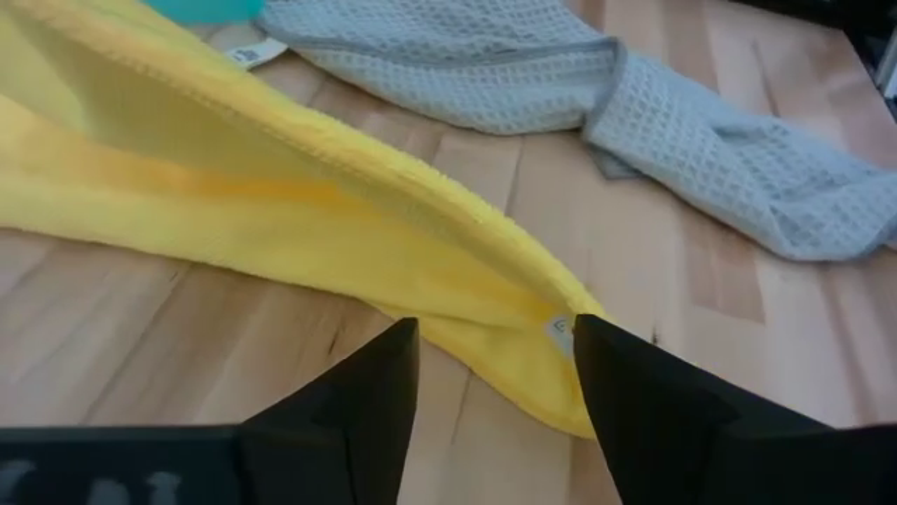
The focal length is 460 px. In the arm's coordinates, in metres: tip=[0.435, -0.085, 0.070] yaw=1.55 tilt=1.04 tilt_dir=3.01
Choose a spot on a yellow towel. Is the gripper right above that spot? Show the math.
Yellow towel: pixel (269, 166)
Where the gripper would land: (445, 430)
Gap right in the image ≈ -0.073 m
Gap up in the image ≈ 0.072 m
Image right, in the arm's axes = (cos(yaw), sin(yaw)) = (cos(1.55), sin(1.55)) = (0.021, 1.000)
Image up, in the arm's axes = (-sin(yaw), cos(yaw)) = (-1.000, 0.021)
Move = gap right * image right + gap up * image up = -0.073 * (0.021, 1.000) + 0.072 * (-1.000, 0.021) = (-0.074, -0.071) m
Goal = tip + move = (0.435, -0.085) + (-0.074, -0.071) = (0.361, -0.156) m
Length of the move = sqrt((-0.074)^2 + (-0.071)^2) = 0.103 m
Lined up (within 0.02 m)? 0.103 >= 0.02, so no
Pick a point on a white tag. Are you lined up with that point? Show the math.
White tag: pixel (250, 51)
Where the gripper would land: (445, 430)
Gap right in the image ≈ -0.127 m
Gap up in the image ≈ 0.218 m
Image right, in the arm's axes = (cos(yaw), sin(yaw)) = (cos(1.55), sin(1.55)) = (0.021, 1.000)
Image up, in the arm's axes = (-sin(yaw), cos(yaw)) = (-1.000, 0.021)
Move = gap right * image right + gap up * image up = -0.127 * (0.021, 1.000) + 0.218 * (-1.000, 0.021) = (-0.221, -0.122) m
Goal = tip + move = (0.435, -0.085) + (-0.221, -0.122) = (0.214, -0.207) m
Length of the move = sqrt((-0.221)^2 + (-0.122)^2) = 0.252 m
Lined up (within 0.02 m)? 0.252 >= 0.02, so no
